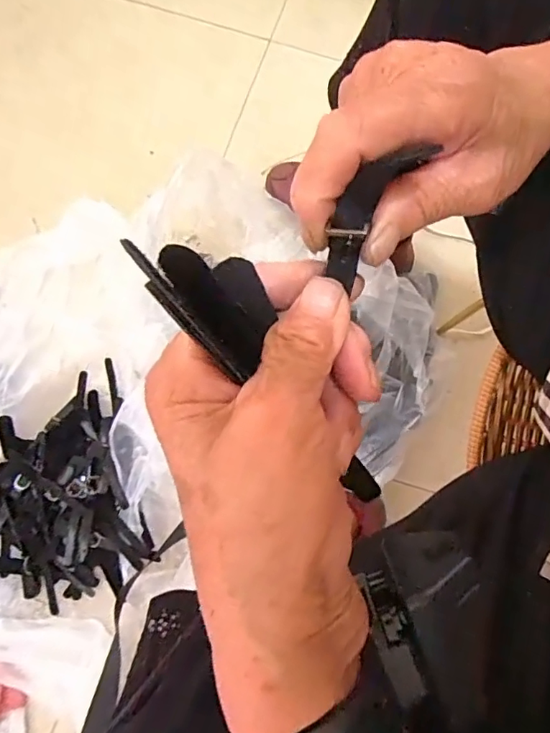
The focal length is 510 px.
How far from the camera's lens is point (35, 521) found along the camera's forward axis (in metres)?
0.67

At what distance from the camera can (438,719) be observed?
0.840ft

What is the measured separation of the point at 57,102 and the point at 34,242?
0.23 m

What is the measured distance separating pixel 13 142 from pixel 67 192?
0.12m

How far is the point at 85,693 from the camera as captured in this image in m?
0.66

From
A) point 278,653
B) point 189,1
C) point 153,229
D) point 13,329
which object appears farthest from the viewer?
point 189,1

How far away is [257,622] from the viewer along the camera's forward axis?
14.2 cm

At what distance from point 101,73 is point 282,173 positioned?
341mm

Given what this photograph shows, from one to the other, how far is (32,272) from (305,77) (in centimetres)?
52.7

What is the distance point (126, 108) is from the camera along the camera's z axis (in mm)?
784

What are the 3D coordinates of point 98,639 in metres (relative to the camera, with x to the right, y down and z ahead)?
(-0.207, 0.323, 0.670)

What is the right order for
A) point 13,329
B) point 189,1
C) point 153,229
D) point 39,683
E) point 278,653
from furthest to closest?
point 189,1
point 13,329
point 39,683
point 153,229
point 278,653

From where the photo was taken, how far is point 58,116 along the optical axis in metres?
0.78

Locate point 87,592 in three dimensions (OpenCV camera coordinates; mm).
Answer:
(-225, 272, 679)

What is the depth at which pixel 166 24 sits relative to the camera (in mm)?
801

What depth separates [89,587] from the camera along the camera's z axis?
26.73 inches

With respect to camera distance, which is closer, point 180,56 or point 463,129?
point 463,129

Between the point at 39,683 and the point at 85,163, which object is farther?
the point at 85,163

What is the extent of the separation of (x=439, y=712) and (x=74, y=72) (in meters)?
0.92

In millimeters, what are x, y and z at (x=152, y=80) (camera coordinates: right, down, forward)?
(-192, -455, 785)

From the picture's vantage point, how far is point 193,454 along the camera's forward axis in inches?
5.95

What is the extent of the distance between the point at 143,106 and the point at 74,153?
0.422 ft

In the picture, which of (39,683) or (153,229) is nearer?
(153,229)
